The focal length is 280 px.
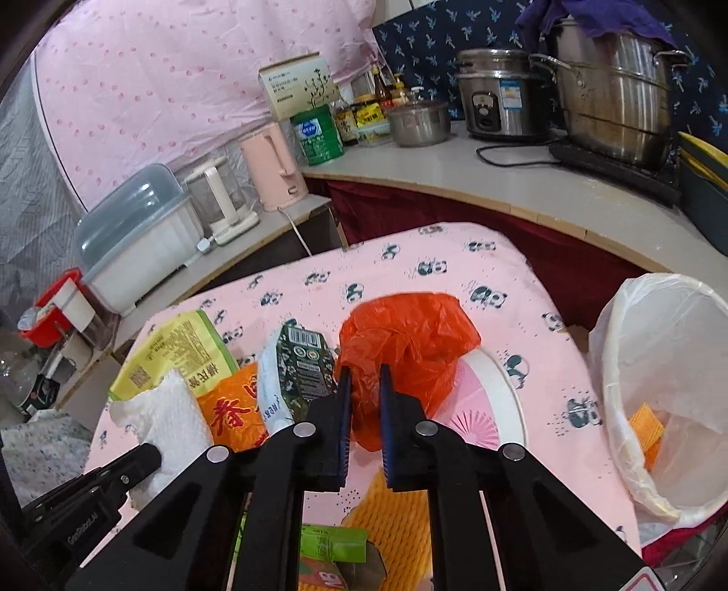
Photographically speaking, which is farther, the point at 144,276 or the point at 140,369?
the point at 144,276

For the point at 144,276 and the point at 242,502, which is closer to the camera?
the point at 242,502

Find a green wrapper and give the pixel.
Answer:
(332, 543)

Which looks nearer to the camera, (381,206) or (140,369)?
(140,369)

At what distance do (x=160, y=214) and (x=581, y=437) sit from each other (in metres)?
0.85

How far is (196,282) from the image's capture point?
57.3cm

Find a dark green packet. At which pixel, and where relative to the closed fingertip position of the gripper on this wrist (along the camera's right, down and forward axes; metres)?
(300,359), offset (-0.057, 0.010, 0.106)

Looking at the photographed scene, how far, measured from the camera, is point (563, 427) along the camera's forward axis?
0.499ft

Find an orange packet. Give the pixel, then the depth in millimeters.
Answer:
(232, 409), 206 millimeters

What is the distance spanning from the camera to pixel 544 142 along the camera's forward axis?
52.6cm

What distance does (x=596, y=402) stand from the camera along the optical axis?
0.15 metres

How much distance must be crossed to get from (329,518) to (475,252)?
311 millimetres

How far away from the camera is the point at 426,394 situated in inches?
5.33

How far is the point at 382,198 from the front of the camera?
0.64 m

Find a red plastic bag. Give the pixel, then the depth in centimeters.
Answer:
(405, 346), 14.7 centimeters

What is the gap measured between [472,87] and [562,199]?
1.391ft

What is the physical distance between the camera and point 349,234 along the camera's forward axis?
0.91 m

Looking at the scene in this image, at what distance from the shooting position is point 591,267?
295mm

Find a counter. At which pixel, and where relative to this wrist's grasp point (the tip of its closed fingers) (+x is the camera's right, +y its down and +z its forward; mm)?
(455, 168), offset (171, -301, 352)

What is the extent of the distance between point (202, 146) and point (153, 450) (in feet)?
3.03

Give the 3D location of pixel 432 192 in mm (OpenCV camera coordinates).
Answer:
(115, -195, 447)

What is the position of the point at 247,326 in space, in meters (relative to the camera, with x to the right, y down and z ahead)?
(-0.157, 0.027, 0.351)

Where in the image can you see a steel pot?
(614, 96)
